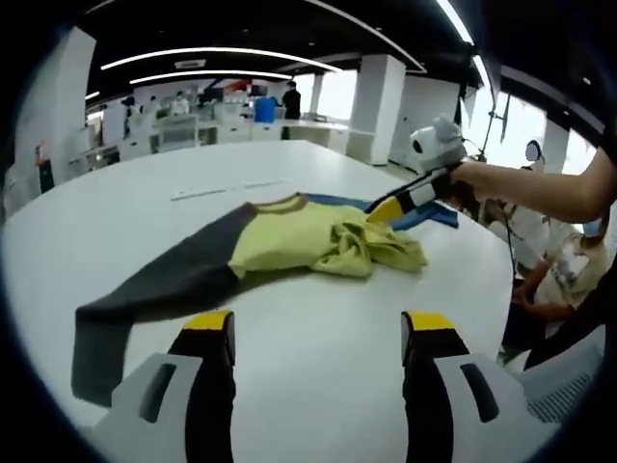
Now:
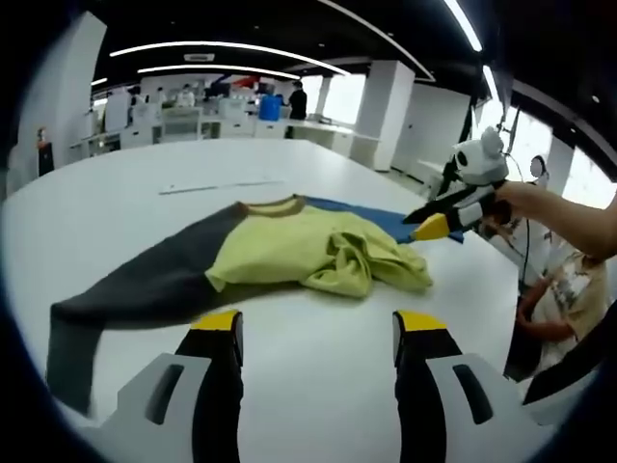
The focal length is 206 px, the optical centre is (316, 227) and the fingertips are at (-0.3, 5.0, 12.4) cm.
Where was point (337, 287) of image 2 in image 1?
[341, 269]
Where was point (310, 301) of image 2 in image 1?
[319, 283]
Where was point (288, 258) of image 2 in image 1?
[297, 247]
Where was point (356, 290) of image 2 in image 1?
[358, 271]
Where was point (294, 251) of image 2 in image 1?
[302, 241]
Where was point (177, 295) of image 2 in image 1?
[202, 285]
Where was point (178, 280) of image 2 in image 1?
[202, 272]
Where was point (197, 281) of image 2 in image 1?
[219, 271]
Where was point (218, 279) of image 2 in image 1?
[239, 267]
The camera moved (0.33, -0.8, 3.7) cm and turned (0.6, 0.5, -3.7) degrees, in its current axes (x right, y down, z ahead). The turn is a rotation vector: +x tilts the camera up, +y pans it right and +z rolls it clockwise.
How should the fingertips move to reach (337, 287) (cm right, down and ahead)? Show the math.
Match in image 1: (341, 269)
Lens distortion: too large to triangulate
Estimated depth ≈ 21.3 cm
Right of the camera ≈ 2.2 cm
Down from the camera ≈ 6.4 cm
From the fingertips = (right, down, depth) - fingertips = (2.2, 6.4, 21.3) - (-0.3, 5.0, 12.4) = (2.5, 1.4, 8.9) cm
Between the fingers? no
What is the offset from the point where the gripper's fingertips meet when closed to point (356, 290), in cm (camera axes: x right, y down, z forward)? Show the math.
Match in image 1: (358, 271)
Lens distortion: too large to triangulate
Estimated depth ≈ 21.6 cm
Right of the camera ≈ 4.3 cm
Down from the camera ≈ 6.9 cm
From the fingertips = (right, down, depth) - fingertips = (4.3, 6.9, 21.6) - (-0.3, 5.0, 12.4) = (4.6, 1.9, 9.2) cm
Between the fingers? no
